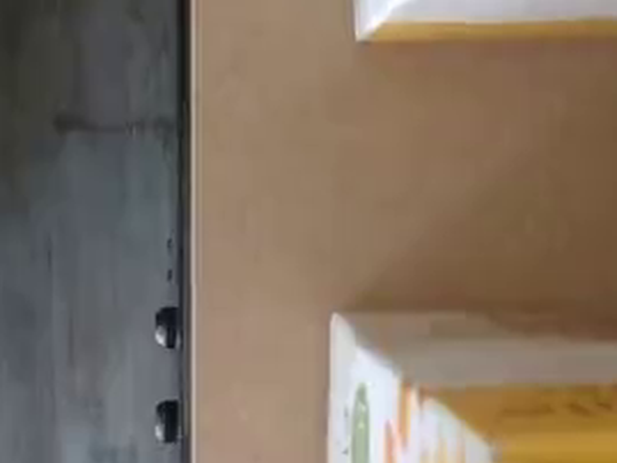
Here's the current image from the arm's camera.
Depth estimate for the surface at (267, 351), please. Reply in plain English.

Roughly 0.249 m from the viewpoint.

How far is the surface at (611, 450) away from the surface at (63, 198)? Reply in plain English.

It comes to 0.859 m.

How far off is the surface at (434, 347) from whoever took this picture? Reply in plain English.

Close to 0.194 m.

